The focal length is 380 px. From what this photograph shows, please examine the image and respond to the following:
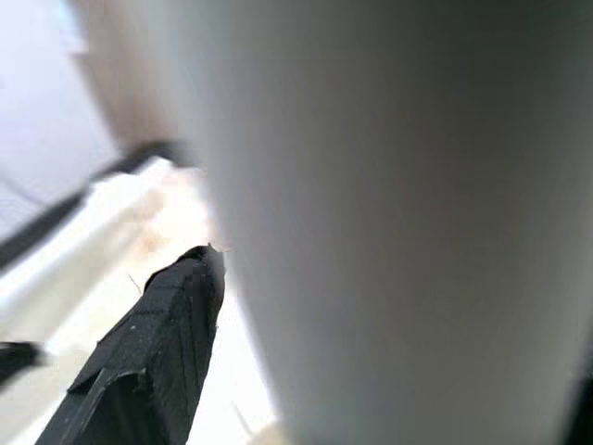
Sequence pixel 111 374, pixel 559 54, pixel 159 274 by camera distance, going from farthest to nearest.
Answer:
pixel 159 274, pixel 111 374, pixel 559 54

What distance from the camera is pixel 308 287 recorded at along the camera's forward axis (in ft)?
0.174

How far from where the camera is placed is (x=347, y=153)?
1.48 inches

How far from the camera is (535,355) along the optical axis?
0.169 ft

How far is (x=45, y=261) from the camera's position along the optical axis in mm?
393

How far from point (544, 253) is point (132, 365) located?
60 millimetres

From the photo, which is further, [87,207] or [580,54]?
[87,207]

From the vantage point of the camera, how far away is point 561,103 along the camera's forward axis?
0.034 metres

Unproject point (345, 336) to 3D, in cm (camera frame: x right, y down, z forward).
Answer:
(0.7, 1.7, 5.6)

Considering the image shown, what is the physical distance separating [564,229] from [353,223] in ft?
0.075

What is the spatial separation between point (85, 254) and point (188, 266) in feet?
1.266

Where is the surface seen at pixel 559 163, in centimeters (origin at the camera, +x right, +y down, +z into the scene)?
(2.6, -0.6, 3.7)

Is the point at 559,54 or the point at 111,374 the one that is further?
the point at 111,374

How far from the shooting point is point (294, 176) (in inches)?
1.66

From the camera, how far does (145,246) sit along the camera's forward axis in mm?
401

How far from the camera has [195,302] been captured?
0.080 m

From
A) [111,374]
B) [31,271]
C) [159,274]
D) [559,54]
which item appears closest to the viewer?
[559,54]

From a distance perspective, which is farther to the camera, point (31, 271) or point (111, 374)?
point (31, 271)

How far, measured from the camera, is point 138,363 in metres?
0.059

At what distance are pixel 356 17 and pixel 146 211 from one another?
1.556 ft

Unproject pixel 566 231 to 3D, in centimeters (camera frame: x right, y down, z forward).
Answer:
(2.9, 0.1, 4.0)

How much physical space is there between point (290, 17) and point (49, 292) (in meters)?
0.419

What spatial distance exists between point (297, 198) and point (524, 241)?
0.082 feet
